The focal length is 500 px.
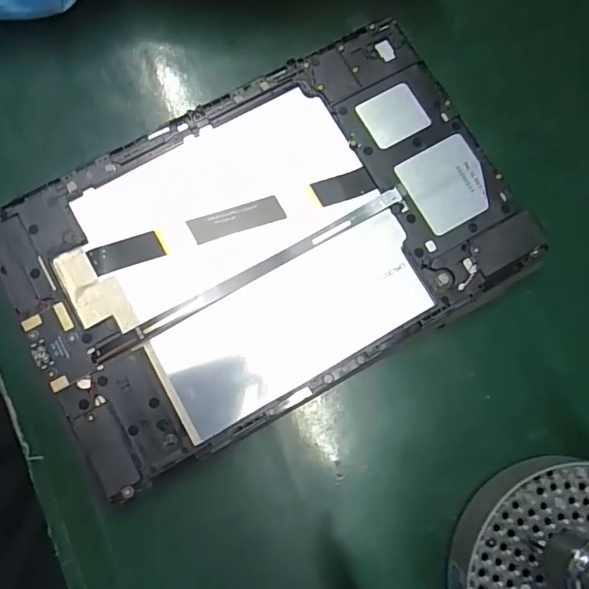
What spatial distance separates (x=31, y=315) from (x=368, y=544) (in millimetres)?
191

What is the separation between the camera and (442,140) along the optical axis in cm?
26.0

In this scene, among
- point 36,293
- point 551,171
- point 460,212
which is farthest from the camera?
point 551,171

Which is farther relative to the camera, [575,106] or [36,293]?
[575,106]

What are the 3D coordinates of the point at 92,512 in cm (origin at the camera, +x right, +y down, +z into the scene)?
(-9.3, 10.0, 22.9)

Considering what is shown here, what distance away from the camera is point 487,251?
0.822ft

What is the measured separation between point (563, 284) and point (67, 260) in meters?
0.256

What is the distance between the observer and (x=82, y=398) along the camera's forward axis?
222mm

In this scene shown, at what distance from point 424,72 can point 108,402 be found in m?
0.231

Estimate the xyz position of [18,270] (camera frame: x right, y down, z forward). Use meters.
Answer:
(-0.132, -0.012, 0.228)

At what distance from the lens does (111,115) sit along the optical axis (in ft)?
0.853

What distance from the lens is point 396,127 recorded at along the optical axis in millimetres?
258

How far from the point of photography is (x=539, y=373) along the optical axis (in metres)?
0.266

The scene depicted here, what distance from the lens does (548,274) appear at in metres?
0.274

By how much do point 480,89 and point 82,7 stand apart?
225 millimetres

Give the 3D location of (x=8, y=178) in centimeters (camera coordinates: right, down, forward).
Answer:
(-14.7, -6.0, 24.3)

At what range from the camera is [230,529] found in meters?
0.240

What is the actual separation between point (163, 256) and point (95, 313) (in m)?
0.041

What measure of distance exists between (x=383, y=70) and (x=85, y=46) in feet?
0.548

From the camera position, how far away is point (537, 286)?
0.889 feet

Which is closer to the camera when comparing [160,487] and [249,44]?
[160,487]

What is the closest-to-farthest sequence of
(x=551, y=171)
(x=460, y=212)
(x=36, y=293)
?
(x=36, y=293) < (x=460, y=212) < (x=551, y=171)

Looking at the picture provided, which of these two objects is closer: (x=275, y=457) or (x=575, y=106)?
(x=275, y=457)
